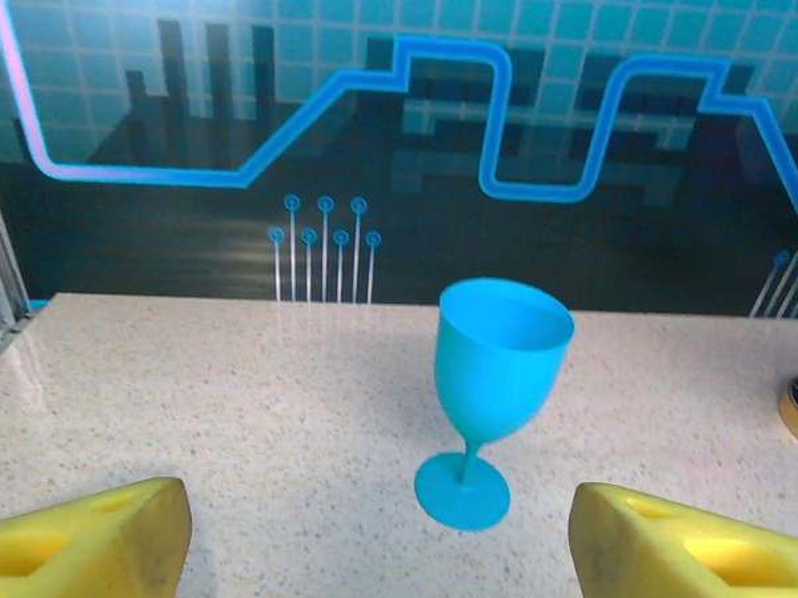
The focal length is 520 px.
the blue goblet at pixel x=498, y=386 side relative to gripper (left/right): right
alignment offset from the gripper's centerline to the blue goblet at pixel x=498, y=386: 0.07 metres right, then 0.10 metres down
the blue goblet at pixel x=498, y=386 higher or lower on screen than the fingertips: higher
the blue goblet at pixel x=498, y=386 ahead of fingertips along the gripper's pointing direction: 0.19 metres
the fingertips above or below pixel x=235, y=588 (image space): above
